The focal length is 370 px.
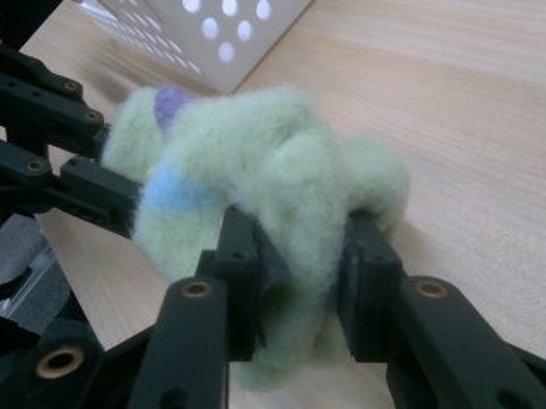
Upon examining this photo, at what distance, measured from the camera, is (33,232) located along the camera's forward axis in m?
1.40

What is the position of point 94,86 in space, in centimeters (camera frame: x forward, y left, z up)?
(29.5, 14.5, 9.7)

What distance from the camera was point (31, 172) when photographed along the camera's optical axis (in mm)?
121

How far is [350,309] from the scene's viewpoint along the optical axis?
7.5cm

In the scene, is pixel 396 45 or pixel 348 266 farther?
pixel 396 45

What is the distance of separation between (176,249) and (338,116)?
0.10m

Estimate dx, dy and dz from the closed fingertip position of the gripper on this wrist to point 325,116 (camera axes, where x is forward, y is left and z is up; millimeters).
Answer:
(59, -20, 47)

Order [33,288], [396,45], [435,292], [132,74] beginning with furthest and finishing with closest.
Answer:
1. [33,288]
2. [132,74]
3. [396,45]
4. [435,292]

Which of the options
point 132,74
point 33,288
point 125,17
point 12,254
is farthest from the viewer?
point 12,254

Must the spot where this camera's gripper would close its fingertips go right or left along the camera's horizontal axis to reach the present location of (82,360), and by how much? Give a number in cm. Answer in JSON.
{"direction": "left", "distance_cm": 3.2}

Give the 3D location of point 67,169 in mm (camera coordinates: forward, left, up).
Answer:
(127, 72, 12)

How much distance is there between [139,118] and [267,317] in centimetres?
9.0

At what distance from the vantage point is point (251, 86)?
20.5cm

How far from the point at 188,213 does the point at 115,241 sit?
103mm

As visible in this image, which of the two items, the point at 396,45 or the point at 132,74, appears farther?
the point at 132,74

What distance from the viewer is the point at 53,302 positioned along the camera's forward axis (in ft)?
3.84

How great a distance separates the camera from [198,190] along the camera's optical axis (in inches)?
4.51

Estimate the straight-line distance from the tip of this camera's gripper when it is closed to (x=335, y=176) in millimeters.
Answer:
34

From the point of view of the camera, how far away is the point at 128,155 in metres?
0.14

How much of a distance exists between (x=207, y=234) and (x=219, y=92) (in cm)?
13.1

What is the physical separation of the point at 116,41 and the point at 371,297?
0.33m

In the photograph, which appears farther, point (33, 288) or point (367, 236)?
point (33, 288)

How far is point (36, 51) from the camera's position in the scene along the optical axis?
0.40 metres

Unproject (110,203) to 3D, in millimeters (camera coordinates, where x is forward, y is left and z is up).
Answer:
(134, 60, 0)

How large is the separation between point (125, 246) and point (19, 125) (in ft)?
0.25

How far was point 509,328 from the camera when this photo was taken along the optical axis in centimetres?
10.6

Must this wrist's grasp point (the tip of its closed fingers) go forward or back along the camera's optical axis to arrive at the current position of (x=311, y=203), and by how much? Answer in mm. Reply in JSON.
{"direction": "back", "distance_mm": 34}
